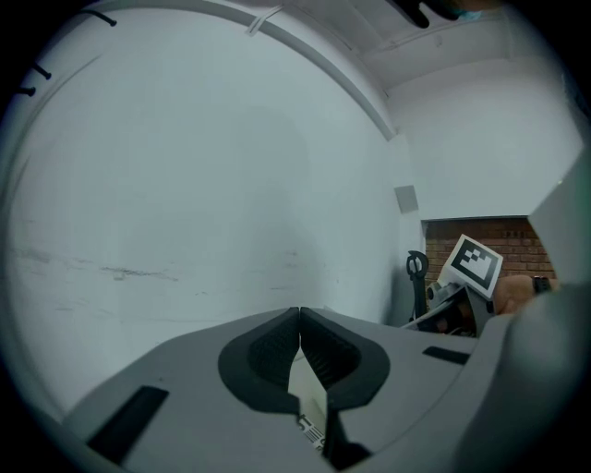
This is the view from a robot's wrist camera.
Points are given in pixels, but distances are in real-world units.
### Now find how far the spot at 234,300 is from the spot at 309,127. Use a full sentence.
Measured in 3D, the distance from the spot at 309,127 to the spot at 234,300 is 605 millimetres.

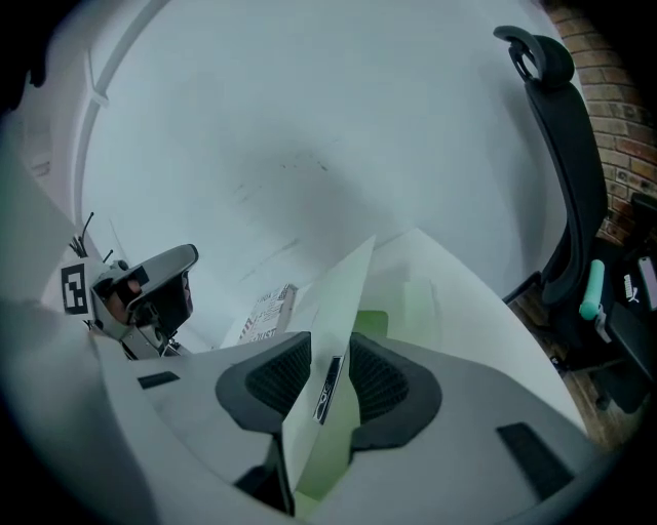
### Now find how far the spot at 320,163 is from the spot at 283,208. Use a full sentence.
Measured in 3D, the distance from the spot at 283,208 to the spot at 320,163 is 143 millimetres.

